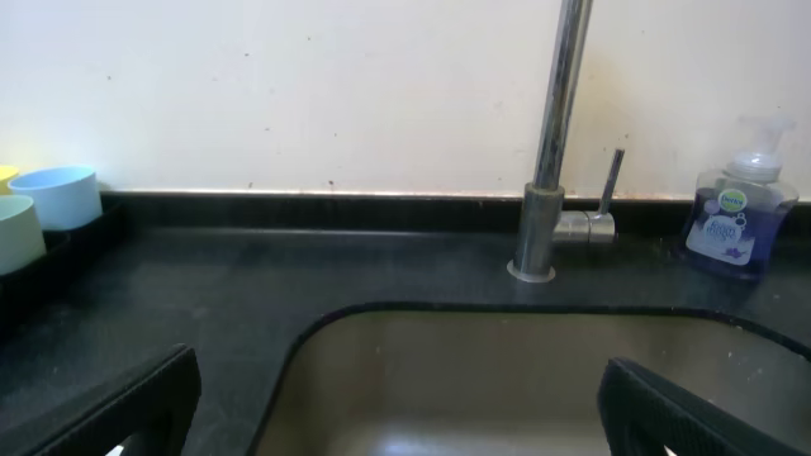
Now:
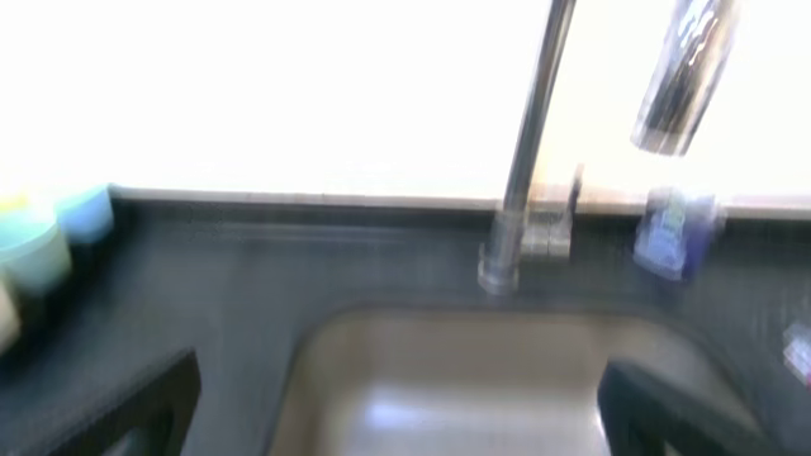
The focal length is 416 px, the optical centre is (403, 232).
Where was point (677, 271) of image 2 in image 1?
[743, 267]
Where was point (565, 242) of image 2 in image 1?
[608, 229]
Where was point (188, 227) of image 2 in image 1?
[184, 231]
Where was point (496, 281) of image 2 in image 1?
[528, 278]
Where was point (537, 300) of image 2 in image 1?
[581, 298]
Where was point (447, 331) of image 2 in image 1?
[475, 335]
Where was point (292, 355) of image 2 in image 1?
[288, 355]
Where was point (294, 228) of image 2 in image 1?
[299, 231]
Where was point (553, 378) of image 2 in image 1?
hidden
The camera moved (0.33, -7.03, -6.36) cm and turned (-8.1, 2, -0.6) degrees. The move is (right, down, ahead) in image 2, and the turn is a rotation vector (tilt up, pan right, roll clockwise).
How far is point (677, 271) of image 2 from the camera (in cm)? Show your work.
Same point in image 1: (743, 267)
Lens distortion: small
Corrected for the turn = (743, 267) rotated by (8.1, -2, 0.6) degrees = (719, 211)
Disparity in y = 211 - 271 = -60 px
Pixels from centre = 211 - 232 = -21 px
Depth = (focal length × move down - pixels from centre × move ahead) / disparity = (416 × (-7.03) - (-21) × (-6.36)) / (-60) = (-2924.48 - 133.56) / (-60) = -3058.04 / (-60) = 51.0 cm
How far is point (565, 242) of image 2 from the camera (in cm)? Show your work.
Same point in image 1: (608, 229)
Lens distortion: small
Corrected for the turn = (608, 229) rotated by (8.1, -2, 0.6) degrees = (593, 172)
Disparity in y = 172 - 242 = -70 px
Pixels from centre = 172 - 232 = -60 px
Depth = (focal length × move down - pixels from centre × move ahead) / disparity = (416 × (-7.03) - (-60) × (-6.36)) / (-70) = (-2924.48 - 381.6) / (-70) = -3306.08 / (-70) = 47.2 cm
